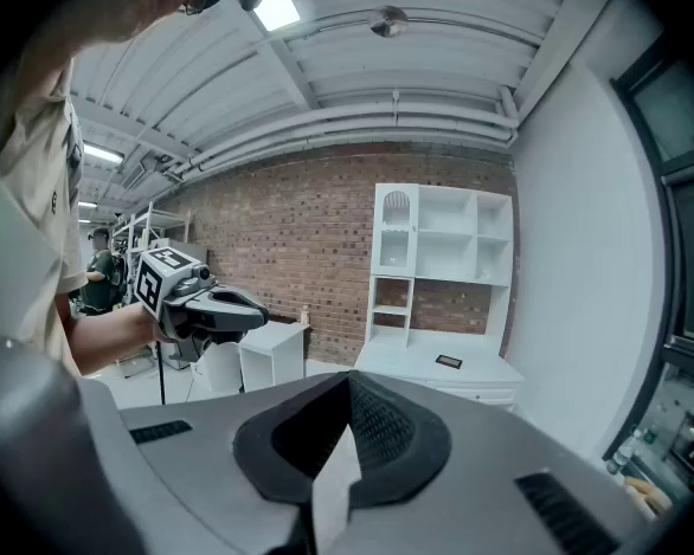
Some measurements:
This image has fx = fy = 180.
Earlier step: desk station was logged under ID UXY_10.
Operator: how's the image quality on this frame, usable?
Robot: It's evenly lit and clear enough to use, with strong fisheye distortion and dark corners.
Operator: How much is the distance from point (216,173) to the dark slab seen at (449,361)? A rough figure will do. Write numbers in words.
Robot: Three hundred forty-two centimetres
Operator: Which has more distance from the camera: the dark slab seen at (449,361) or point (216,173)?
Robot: Point (216,173)
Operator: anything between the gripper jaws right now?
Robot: There's a pale, pointed flat piece showing between the dark jaws, but I can't tell whether it's a held object or part of the gripper.
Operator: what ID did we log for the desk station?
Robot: The desk station was logged as UXY_10.
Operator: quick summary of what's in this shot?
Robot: A fisheye view over a grey gripper shows a person on the left with a similar device bearing black-and-white markers, and a white desk with a hutch against a brick wall.
